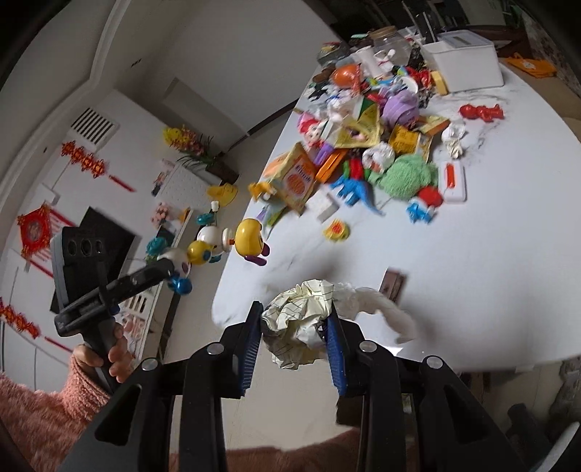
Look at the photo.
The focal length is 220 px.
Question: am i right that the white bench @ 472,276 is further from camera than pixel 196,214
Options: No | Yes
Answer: No

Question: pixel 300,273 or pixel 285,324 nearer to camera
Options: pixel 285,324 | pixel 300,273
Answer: pixel 285,324

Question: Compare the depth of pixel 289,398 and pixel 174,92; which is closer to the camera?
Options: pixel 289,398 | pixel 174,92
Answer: pixel 289,398

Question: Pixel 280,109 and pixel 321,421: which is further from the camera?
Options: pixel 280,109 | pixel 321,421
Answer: pixel 280,109

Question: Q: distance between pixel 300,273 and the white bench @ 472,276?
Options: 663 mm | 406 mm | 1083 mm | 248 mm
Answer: 248 mm

